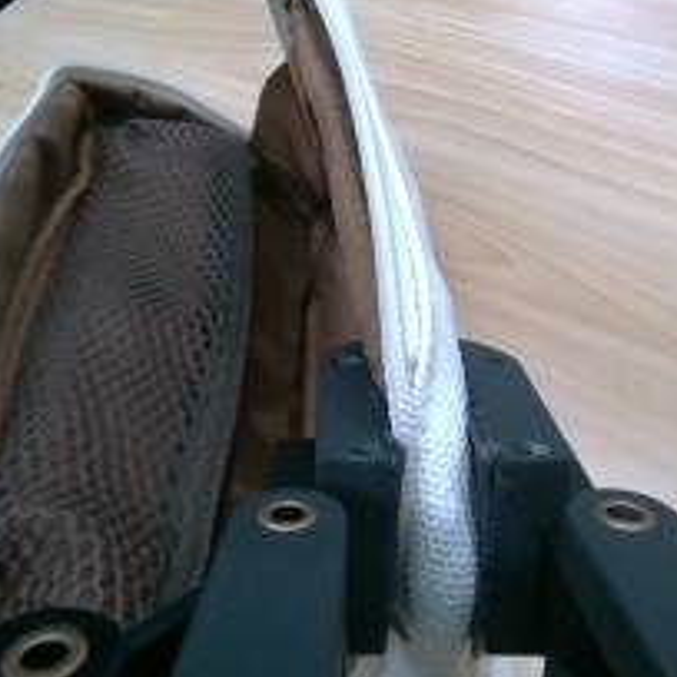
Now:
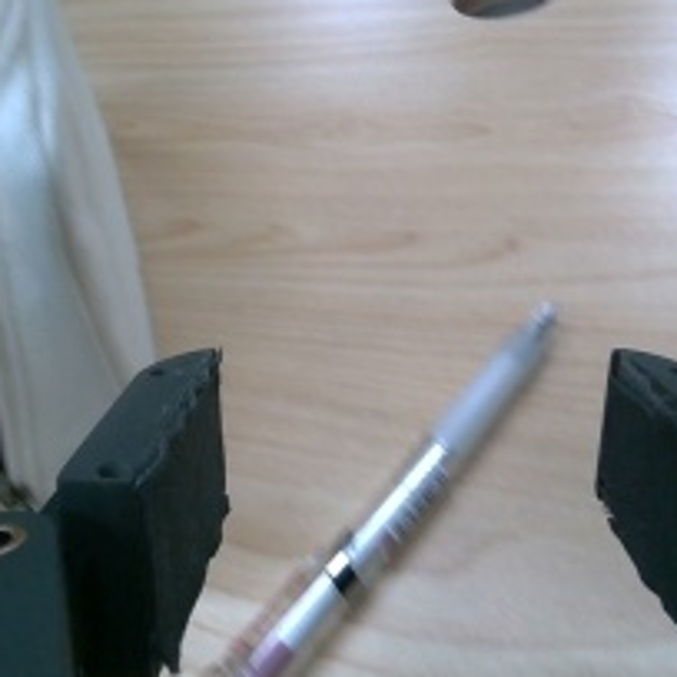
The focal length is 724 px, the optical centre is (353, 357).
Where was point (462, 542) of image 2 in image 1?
out of view
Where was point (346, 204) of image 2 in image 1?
out of view
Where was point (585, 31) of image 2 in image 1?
out of view
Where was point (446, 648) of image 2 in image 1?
out of view
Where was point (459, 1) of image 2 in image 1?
out of view
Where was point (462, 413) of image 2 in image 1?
out of view
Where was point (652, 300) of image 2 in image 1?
out of view
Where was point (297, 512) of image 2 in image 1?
out of view
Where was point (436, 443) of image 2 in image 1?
out of view
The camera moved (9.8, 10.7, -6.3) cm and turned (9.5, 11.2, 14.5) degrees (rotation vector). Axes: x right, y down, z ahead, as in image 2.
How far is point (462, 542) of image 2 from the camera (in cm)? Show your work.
Same point in image 1: out of view, so can't triangulate
Depth: about 16.9 cm
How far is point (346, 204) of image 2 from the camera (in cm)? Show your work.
Same point in image 1: out of view, so can't triangulate
Depth: about 25.6 cm
